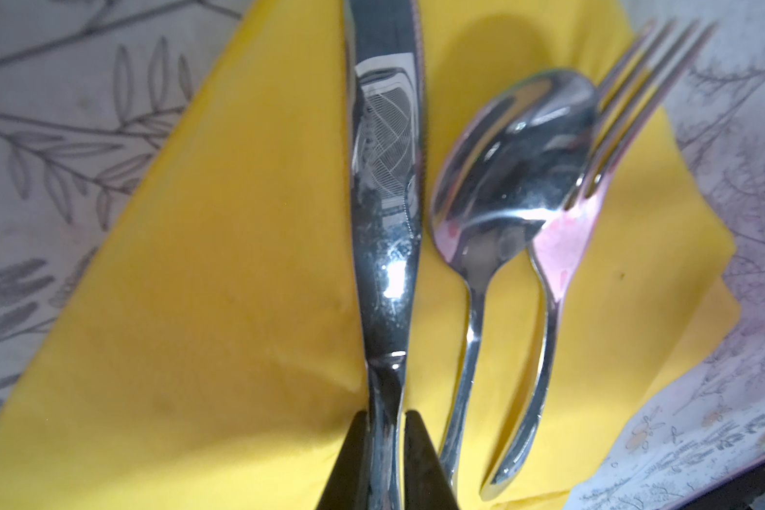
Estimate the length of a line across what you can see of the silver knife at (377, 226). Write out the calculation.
Actual size ≈ 1.5 cm
Opposite edges: (351, 227), (421, 225)
Apparent size = √((421 - 351)² + (227 - 225)²) = 70 px
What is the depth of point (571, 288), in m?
0.099
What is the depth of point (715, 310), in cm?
12.9
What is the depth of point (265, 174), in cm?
6.0
